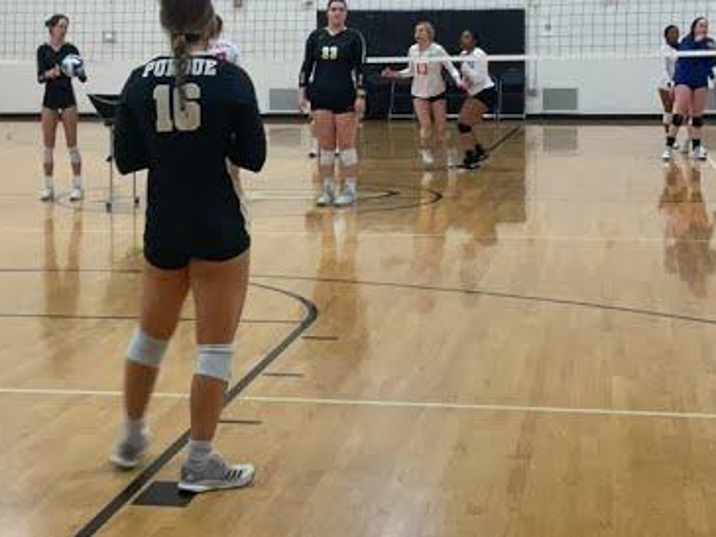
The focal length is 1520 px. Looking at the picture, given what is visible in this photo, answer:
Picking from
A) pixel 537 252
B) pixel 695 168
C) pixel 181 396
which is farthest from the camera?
pixel 695 168

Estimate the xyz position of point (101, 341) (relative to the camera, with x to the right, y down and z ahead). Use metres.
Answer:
(-1.23, 0.35, 7.27)

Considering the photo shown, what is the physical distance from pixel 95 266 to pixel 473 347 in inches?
126

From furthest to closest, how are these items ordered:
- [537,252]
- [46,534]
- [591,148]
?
[591,148], [537,252], [46,534]

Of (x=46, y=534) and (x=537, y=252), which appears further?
(x=537, y=252)

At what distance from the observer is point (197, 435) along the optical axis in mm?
4945

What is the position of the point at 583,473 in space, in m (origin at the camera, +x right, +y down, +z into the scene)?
(0.74, 0.68, 5.15)

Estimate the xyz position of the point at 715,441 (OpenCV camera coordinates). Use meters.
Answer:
(1.27, 0.61, 5.55)

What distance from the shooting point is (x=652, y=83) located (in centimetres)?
2557

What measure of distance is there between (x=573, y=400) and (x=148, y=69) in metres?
2.37

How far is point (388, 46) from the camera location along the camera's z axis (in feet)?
82.7

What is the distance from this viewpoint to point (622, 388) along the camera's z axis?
635cm

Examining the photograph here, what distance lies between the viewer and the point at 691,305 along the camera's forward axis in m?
8.22

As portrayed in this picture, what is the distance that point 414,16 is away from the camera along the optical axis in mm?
25434

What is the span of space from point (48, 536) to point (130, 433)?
749 millimetres

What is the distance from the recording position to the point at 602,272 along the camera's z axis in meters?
9.37

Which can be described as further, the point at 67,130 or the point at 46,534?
the point at 67,130

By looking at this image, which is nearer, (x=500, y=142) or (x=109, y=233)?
(x=109, y=233)

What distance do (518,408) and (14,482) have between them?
2.05m

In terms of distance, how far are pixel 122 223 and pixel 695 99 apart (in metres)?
7.76

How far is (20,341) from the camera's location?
7.24 meters

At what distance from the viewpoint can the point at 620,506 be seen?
15.7 feet

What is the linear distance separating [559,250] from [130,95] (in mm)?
5904
